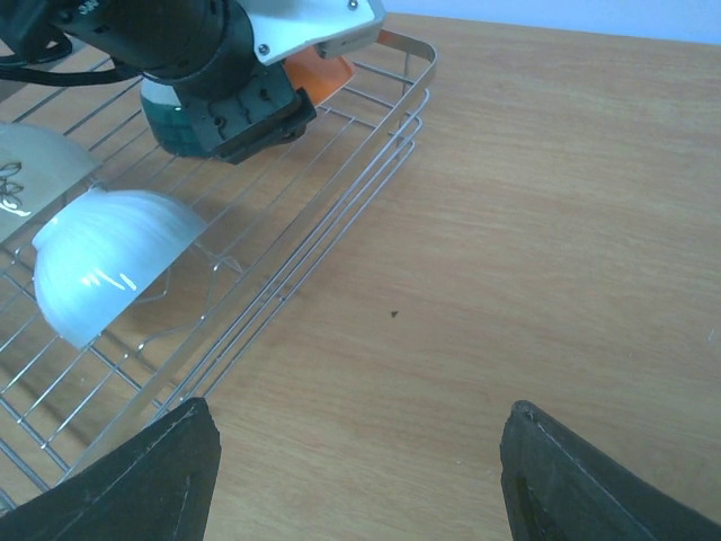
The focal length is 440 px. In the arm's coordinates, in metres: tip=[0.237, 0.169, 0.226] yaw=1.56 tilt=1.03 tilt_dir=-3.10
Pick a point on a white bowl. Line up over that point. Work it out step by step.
White bowl: pixel (106, 247)
Going straight down, the gripper lands at: (392, 510)
Gap right in the image ~ -0.154 m
Gap up in the image ~ 0.122 m
Image right, in the arm's axes = (cos(yaw), sin(yaw)) = (cos(1.56), sin(1.56)) = (0.011, 1.000)
Image up, in the arm's axes = (-sin(yaw), cos(yaw)) = (-1.000, 0.011)
Move = gap right * image right + gap up * image up = -0.154 * (0.011, 1.000) + 0.122 * (-1.000, 0.011) = (-0.124, -0.153) m
New position = tip + move = (0.237, 0.169) + (-0.124, -0.153) = (0.113, 0.016) m
Length of the move = sqrt((-0.124)**2 + (-0.153)**2) = 0.197 m
Lined up before the move (within 0.02 m)? 0.197 >= 0.02, so no
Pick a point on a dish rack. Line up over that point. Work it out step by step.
Dish rack: pixel (276, 209)
Going straight down, the gripper lands at: (392, 510)
Gap right in the image ~ -0.099 m
Gap up in the image ~ 0.247 m
Image right, in the arm's axes = (cos(yaw), sin(yaw)) = (cos(1.56), sin(1.56)) = (0.011, 1.000)
Image up, in the arm's axes = (-sin(yaw), cos(yaw)) = (-1.000, 0.011)
Move = gap right * image right + gap up * image up = -0.099 * (0.011, 1.000) + 0.247 * (-1.000, 0.011) = (-0.248, -0.096) m
New position = tip + move = (0.237, 0.169) + (-0.248, -0.096) = (-0.011, 0.073) m
Length of the move = sqrt((-0.248)**2 + (-0.096)**2) = 0.266 m
Lined up before the move (within 0.02 m)? 0.266 >= 0.02, so no
